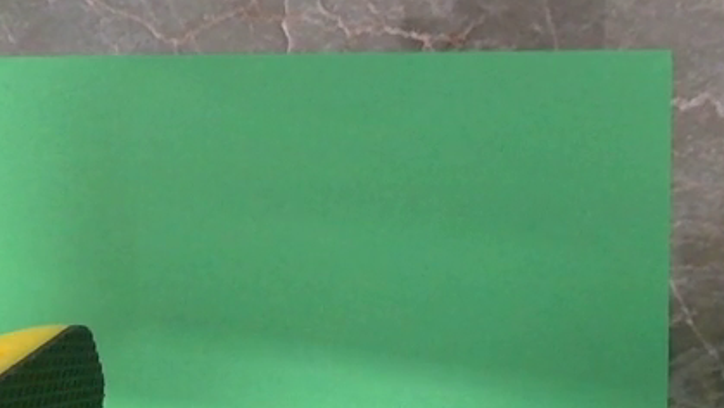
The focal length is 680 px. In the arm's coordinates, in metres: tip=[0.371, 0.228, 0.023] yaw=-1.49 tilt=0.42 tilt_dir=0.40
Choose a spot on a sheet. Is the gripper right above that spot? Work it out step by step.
Sheet: pixel (279, 267)
Where the gripper would land: (429, 342)
Gap right in the image ≈ -0.023 m
Gap up in the image ≈ 0.011 m
Image right, in the arm's axes = (cos(yaw), sin(yaw)) = (cos(-1.49), sin(-1.49)) = (0.081, -0.997)
Image up, in the arm's axes = (-sin(yaw), cos(yaw)) = (0.997, 0.081)
Move = gap right × image right + gap up × image up = -0.023 × (0.081, -0.997) + 0.011 × (0.997, 0.081) = (0.009, 0.024) m
Goal = tip + move = (0.371, 0.228) + (0.009, 0.024) = (0.380, 0.252) m
Distance to move = √(0.009² + 0.024²) = 0.026 m
Lined up (within 0.02 m)? 0.026 ≥ 0.02, so no
